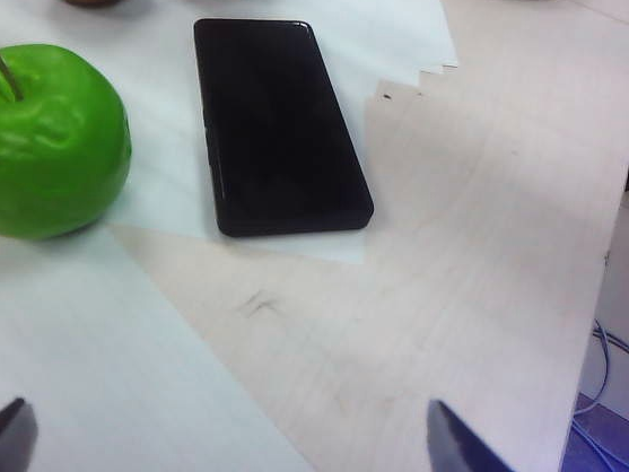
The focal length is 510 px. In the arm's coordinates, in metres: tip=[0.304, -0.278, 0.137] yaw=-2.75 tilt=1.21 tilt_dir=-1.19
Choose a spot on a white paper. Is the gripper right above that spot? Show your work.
White paper: at (58, 324)
Going straight down, the gripper lands: below the picture
Offset right in the picture ≈ -0.076 m
Offset up in the picture ≈ 0.065 m
Picture right, in the arm's axes = (cos(yaw), sin(yaw)) = (cos(-2.75), sin(-2.75)) = (-0.924, -0.382)
Picture up, in the arm's axes = (-sin(yaw), cos(yaw)) = (0.382, -0.924)
Move = offset right × picture right + offset up × picture up = -0.076 × (-0.924, -0.382) + 0.065 × (0.382, -0.924) = (0.095, -0.031) m
Target = tip + move = (0.304, -0.278) + (0.095, -0.031) = (0.399, -0.309) m
Distance to move = √(0.095² + (-0.031)²) = 0.100 m
Lined up (within 0.02 m)? 0.100 ≥ 0.02, so no
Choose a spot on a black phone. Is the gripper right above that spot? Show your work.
Black phone: at (286, 172)
Going straight down, the gripper lands: below the picture
Offset right in the picture ≈ 0.017 m
Offset up in the picture ≈ 0.152 m
Picture right, in the arm's axes = (cos(yaw), sin(yaw)) = (cos(-2.75), sin(-2.75)) = (-0.924, -0.382)
Picture up, in the arm's axes = (-sin(yaw), cos(yaw)) = (0.382, -0.924)
Move = offset right × picture right + offset up × picture up = 0.017 × (-0.924, -0.382) + 0.152 × (0.382, -0.924) = (0.042, -0.147) m
Target = tip + move = (0.304, -0.278) + (0.042, -0.147) = (0.346, -0.425) m
Distance to move = √(0.042² + (-0.147)²) = 0.153 m
Lined up (within 0.02 m)? 0.153 ≥ 0.02, so no
